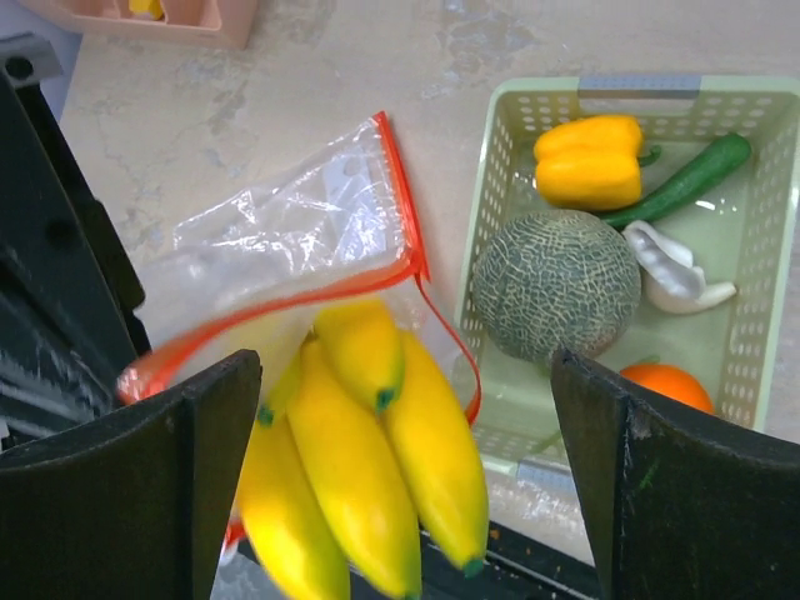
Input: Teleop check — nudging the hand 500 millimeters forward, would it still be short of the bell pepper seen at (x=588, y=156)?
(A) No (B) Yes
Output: A
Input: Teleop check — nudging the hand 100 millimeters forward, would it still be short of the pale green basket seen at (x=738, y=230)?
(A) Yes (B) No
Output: A
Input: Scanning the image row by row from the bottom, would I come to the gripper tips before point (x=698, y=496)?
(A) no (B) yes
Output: A
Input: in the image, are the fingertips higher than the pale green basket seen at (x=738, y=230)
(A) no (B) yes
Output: A
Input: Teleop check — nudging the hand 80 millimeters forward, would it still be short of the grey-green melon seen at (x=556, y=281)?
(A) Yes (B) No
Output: A
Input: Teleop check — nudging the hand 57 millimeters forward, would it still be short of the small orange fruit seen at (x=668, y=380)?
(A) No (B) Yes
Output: B
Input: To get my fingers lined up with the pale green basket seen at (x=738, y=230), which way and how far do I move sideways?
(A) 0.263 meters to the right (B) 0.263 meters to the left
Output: A
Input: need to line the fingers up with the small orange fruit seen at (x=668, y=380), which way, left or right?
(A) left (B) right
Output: B
